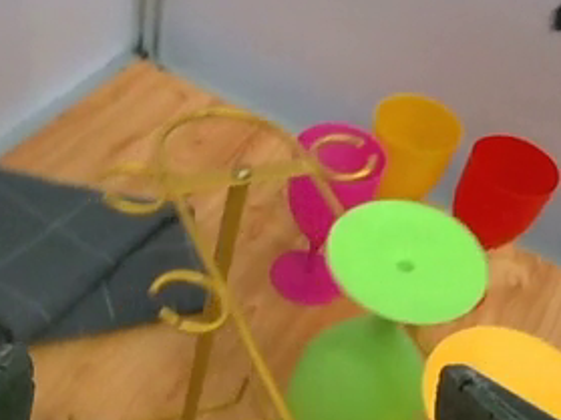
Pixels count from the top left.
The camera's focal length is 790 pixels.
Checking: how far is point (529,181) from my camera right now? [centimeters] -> approx. 74.0 centimeters
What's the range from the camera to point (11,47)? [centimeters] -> approx. 85.5 centimeters
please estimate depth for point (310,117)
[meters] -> approx. 1.020 meters
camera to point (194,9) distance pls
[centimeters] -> approx. 101.8 centimeters
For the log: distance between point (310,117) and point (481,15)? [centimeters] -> approx. 26.2 centimeters
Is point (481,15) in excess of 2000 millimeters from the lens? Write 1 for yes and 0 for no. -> 0
